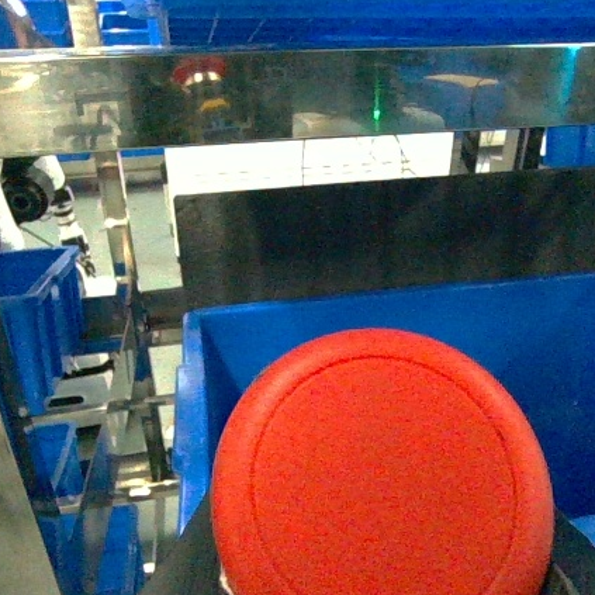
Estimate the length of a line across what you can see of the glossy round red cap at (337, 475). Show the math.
Actual size ≈ 3.9 cm
Edge pixels: (214, 475), (547, 475)
Size in the image = 547 - 214 = 333 px
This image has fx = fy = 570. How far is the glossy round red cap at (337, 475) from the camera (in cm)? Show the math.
Distance from the camera = focal length × actual size / size in the image = 570 × 3.9 / 333 = 6.7 cm
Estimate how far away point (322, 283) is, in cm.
57.6
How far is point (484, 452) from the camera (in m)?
0.066
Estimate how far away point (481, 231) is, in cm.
59.4
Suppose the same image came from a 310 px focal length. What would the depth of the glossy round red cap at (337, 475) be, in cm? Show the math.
Distance from the camera = focal length × actual size / size in the image = 310 × 3.9 / 333 = 3.6 cm
